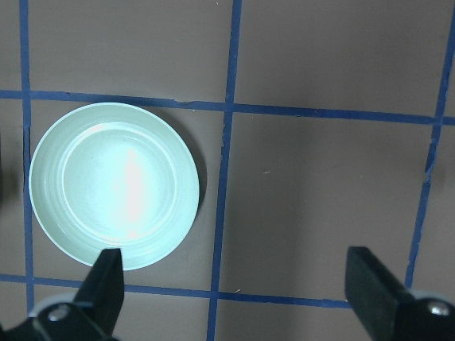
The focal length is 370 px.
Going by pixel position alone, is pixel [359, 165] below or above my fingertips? Pixel [359, 165] appears above the fingertips in the photo.
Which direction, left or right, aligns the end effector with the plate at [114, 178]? The plate at [114, 178]? left.
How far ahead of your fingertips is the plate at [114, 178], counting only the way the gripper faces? Still 11.0 inches.
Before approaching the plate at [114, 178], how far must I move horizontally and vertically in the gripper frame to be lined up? Go 5.0 inches to the left and 1.4 inches down.
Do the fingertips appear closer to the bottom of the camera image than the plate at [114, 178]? Yes.
